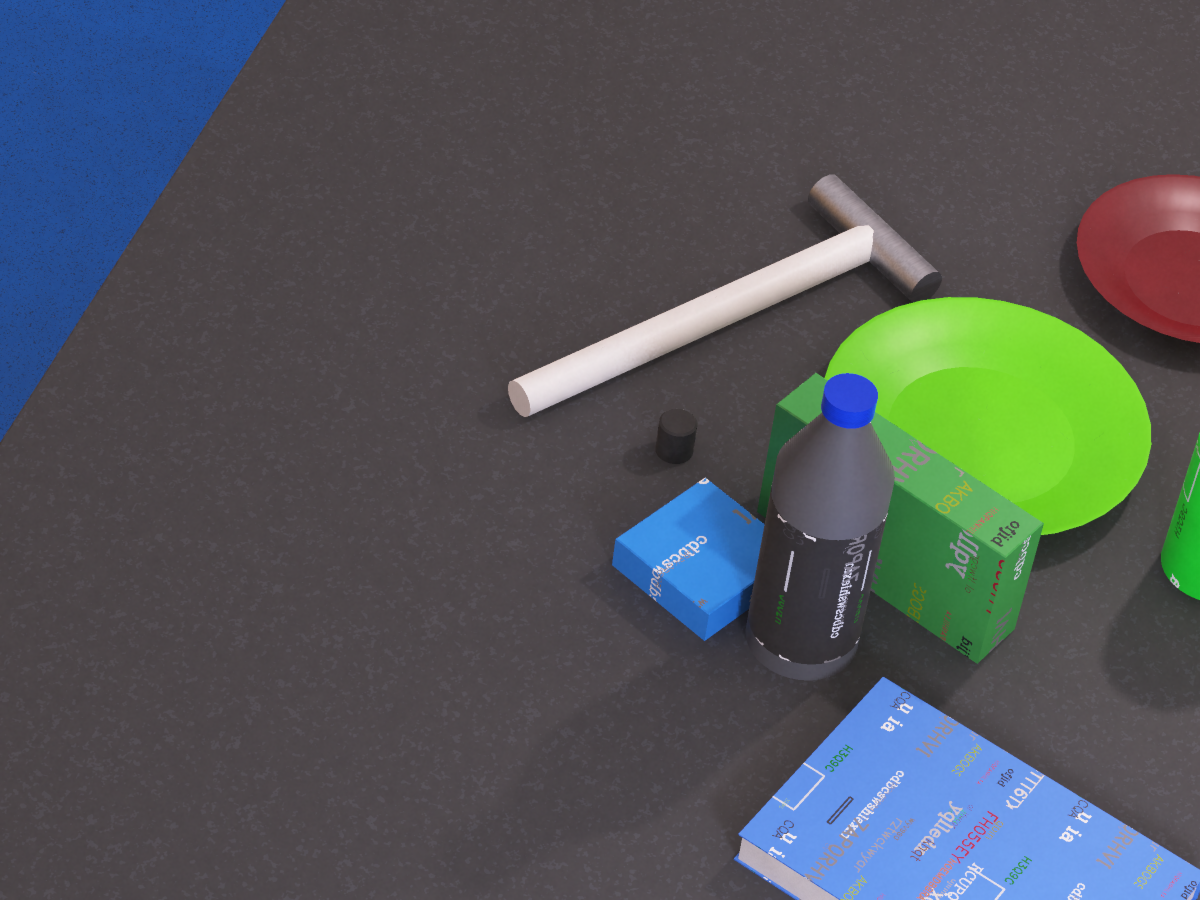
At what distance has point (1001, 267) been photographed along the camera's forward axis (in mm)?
2164

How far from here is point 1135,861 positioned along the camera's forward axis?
180.3 centimetres

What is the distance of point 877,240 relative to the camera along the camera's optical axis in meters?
2.137

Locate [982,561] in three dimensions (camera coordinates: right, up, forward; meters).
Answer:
(0.222, -0.065, 1.869)

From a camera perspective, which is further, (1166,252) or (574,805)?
(1166,252)

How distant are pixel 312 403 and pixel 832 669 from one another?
0.375m

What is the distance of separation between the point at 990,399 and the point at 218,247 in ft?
1.682

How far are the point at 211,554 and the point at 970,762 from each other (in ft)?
1.536

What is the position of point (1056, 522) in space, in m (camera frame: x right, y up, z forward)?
(0.281, -0.045, 1.981)

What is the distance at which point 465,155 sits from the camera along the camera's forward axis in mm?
2196

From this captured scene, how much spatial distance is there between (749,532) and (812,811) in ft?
0.683

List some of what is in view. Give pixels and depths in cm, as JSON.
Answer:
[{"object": "box", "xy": [695, 557], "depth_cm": 192.9}, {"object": "bottle", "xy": [821, 537], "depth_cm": 181.3}]

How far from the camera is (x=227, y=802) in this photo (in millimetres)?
1808

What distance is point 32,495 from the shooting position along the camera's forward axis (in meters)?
1.952

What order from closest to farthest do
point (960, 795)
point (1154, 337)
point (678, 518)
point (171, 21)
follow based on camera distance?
1. point (960, 795)
2. point (678, 518)
3. point (1154, 337)
4. point (171, 21)

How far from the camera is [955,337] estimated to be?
209.7 cm

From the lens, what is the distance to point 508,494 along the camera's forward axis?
78.18 inches
